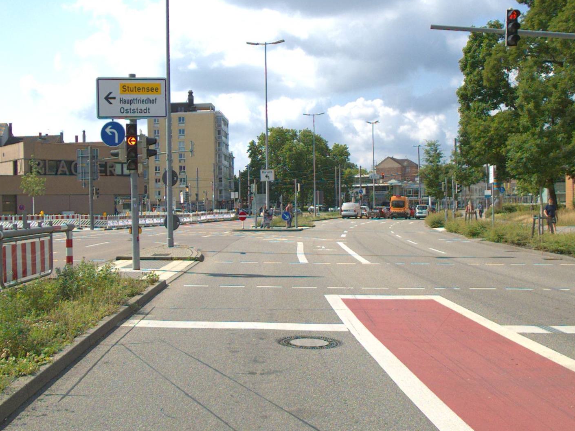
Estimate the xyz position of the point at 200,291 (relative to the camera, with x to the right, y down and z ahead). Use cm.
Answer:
(-160, 134, 1209)

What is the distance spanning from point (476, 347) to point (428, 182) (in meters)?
49.7

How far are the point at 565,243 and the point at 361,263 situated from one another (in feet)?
24.4

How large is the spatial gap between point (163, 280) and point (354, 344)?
616 cm

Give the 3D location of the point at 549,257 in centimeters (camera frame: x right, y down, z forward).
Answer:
(836, 127, 2145)

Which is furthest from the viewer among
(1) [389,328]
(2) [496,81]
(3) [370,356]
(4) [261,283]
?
(2) [496,81]

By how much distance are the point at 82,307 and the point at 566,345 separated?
19.0 ft

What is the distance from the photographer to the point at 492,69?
51007mm

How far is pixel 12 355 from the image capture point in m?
5.04

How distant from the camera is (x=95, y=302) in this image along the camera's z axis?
28.2 feet

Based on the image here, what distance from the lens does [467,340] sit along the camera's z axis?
7.87m

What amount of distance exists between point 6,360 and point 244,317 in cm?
420

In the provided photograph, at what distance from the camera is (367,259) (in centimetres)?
2016

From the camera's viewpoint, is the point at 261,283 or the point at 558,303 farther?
the point at 261,283

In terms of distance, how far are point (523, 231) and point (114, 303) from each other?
21.1 metres

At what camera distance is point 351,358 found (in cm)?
681

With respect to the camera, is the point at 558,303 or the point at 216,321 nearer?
the point at 216,321

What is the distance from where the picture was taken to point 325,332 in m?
8.23

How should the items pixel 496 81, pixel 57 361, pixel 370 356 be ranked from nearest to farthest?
pixel 57 361 < pixel 370 356 < pixel 496 81

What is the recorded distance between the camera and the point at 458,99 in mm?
58837

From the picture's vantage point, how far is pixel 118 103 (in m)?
15.8

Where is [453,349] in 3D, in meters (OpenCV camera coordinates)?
(1.82, 1.40, 7.34)

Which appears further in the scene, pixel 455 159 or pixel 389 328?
pixel 455 159
